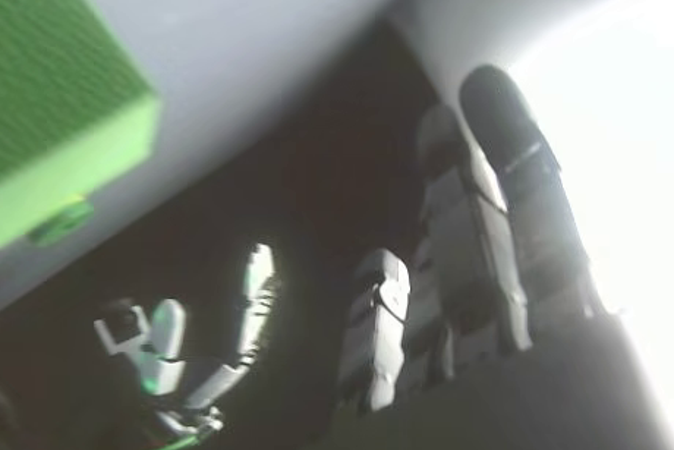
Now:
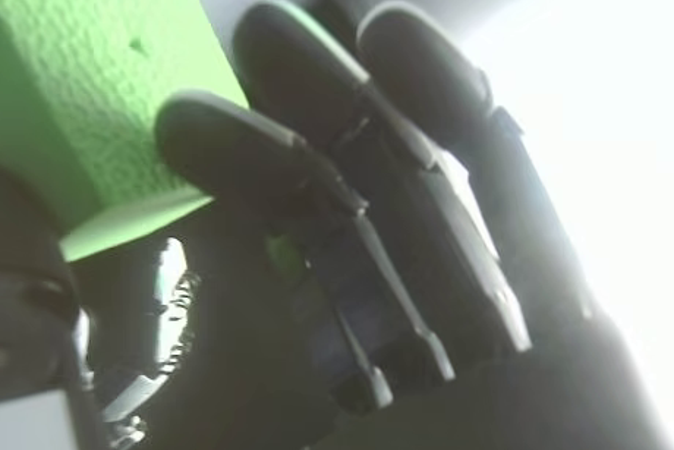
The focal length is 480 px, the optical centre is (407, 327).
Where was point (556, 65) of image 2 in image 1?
[611, 77]
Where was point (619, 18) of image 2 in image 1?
[673, 31]
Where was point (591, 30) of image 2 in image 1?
[646, 43]
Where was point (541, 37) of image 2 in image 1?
[597, 52]
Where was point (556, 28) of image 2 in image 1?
[611, 43]
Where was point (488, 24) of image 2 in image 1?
[547, 42]
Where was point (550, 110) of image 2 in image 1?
[606, 120]
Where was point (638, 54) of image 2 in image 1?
out of view
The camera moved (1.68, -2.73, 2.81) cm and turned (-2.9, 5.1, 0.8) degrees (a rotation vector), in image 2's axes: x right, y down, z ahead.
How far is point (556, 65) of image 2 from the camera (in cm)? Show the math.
Same point in image 1: (611, 77)
Lens distortion: small
Without the rotation = (611, 77) rotated by (2.9, -5.1, -0.8) degrees = (564, 52)
Parallax in y = 52 - 65 = -13 px
Pixels from centre = 52 - 327 = -275 px
Depth = (focal length · move down - pixels from centre · move ahead) / parallax = (480 · (-2.73) - (-275) · 2.81) / (-13) = (-1310.4 - (-772.75)) / (-13) = -537.65 / (-13) = 41.4 cm
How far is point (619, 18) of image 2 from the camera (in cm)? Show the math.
Same point in image 1: (673, 31)
Lens distortion: small
Without the rotation = (673, 31) rotated by (2.9, -5.1, -0.8) degrees = (623, 7)
Parallax in y = 7 - 18 = -11 px
Pixels from centre = 7 - 327 = -320 px
Depth = (focal length · move down - pixels from centre · move ahead) / parallax = (480 · (-2.73) - (-320) · 2.81) / (-11) = (-1310.4 - (-899.2)) / (-11) = -411.2 / (-11) = 37.4 cm
